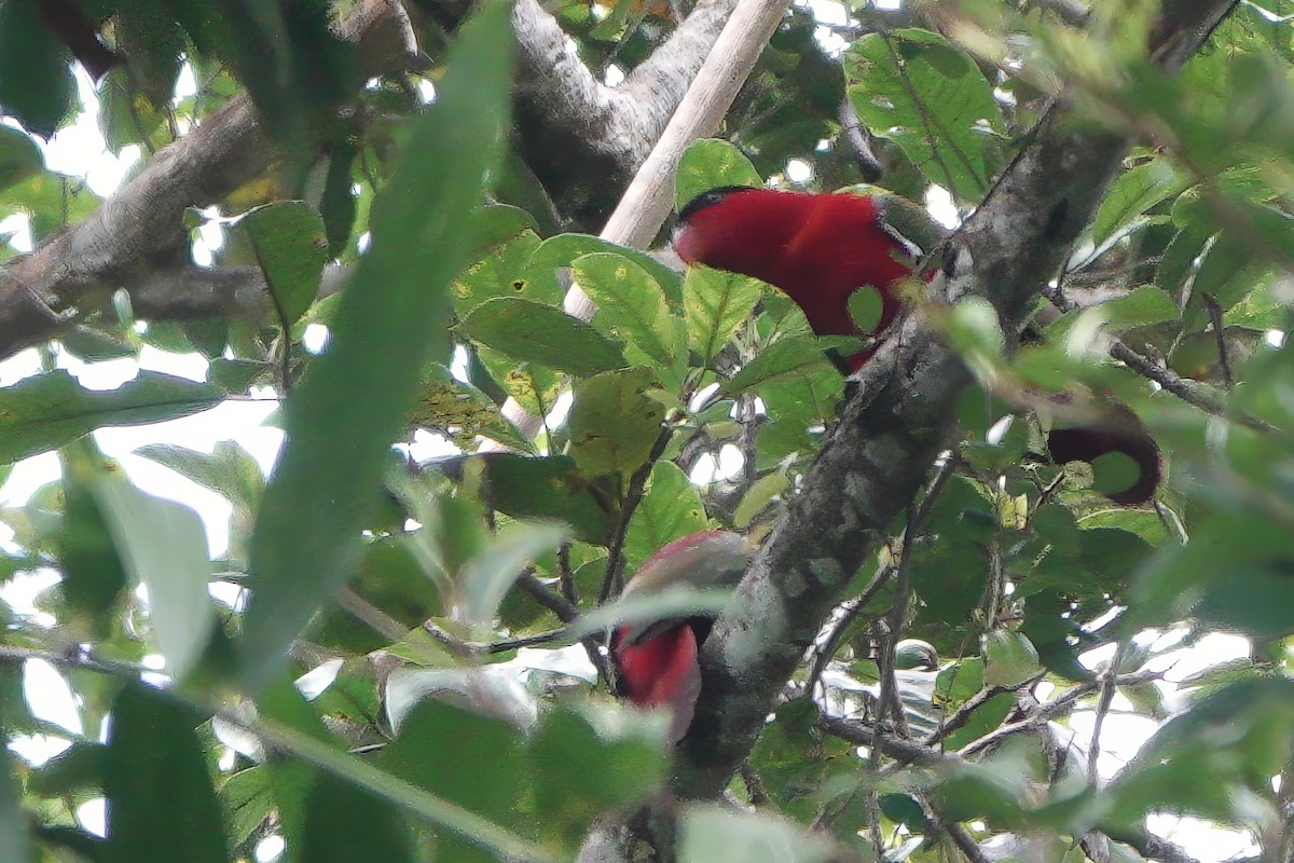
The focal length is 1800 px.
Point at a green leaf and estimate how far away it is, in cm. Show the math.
Location: (164, 566)
Edges: (123, 476), (198, 657)
Size in the image = √((198 − 123)² + (657 − 476)²) = 196 px
True size ≈ 8.0 cm
Depth = focal length × true size / size in the image = 1800 × 8.0 / 196 = 73.5 cm
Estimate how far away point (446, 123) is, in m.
0.733
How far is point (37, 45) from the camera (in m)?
0.952
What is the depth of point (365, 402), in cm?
72.5
